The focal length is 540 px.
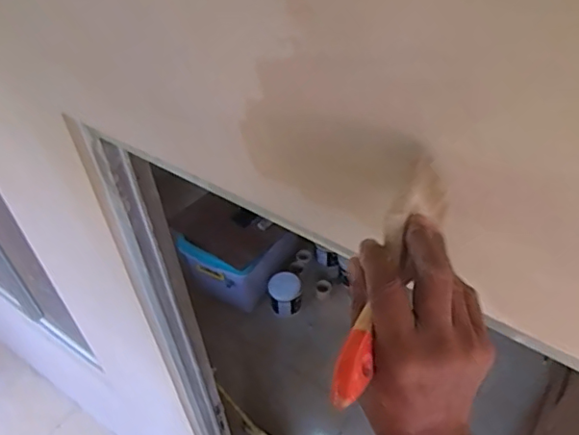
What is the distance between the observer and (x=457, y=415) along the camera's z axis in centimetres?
33.4

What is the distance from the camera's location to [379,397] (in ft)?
1.067

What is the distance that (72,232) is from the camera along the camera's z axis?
169.5 cm

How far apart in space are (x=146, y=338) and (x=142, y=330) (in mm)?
63

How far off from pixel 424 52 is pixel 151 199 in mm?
716

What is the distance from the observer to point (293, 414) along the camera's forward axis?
2.614 metres

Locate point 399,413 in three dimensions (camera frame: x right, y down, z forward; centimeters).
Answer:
(6.6, 11.8, 32.3)

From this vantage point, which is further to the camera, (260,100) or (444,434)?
(260,100)

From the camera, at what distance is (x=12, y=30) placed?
1.224 m

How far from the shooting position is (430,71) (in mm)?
390

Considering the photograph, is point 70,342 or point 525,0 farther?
point 70,342

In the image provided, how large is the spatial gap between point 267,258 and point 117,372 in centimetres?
104.5

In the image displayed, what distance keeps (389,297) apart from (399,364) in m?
0.041

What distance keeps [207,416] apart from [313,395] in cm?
112.1

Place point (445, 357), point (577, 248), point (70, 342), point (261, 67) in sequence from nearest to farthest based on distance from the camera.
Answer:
point (445, 357)
point (577, 248)
point (261, 67)
point (70, 342)

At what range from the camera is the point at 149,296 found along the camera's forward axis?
1.123 metres

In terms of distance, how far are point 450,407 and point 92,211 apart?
1.518 m

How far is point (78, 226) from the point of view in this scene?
1683 mm

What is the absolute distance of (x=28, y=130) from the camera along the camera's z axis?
1.425 m

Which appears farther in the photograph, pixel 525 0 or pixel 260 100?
pixel 260 100

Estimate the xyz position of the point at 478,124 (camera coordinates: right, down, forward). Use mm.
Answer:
(138, -68, 393)

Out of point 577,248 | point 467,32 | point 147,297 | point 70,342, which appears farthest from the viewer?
point 70,342

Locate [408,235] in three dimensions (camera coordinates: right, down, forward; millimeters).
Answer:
(82, 12, 369)
